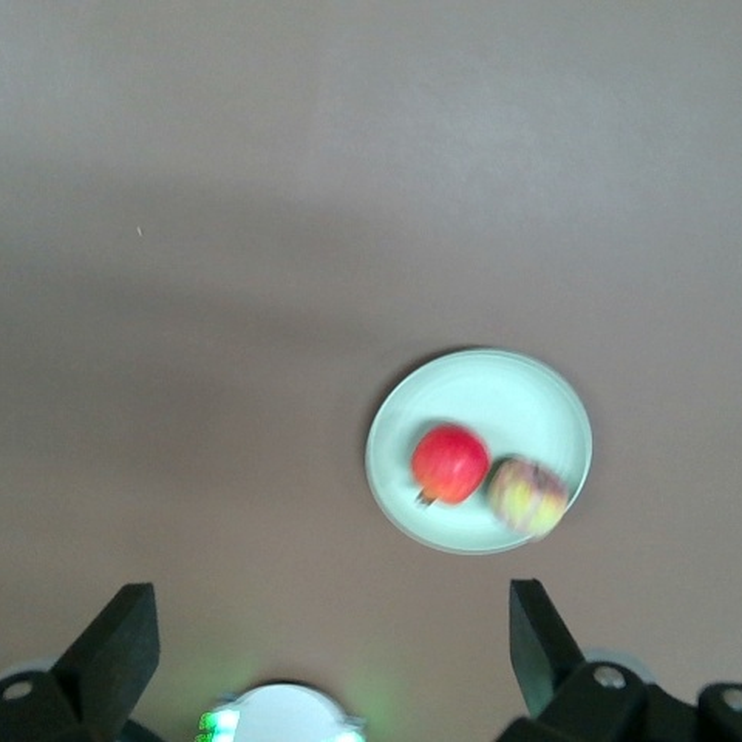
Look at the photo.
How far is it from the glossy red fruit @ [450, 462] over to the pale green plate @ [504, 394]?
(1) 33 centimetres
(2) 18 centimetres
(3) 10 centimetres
3

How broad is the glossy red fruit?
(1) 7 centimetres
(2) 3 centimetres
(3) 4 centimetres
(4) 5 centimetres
1

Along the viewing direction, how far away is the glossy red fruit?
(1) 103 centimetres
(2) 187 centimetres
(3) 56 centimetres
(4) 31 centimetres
3

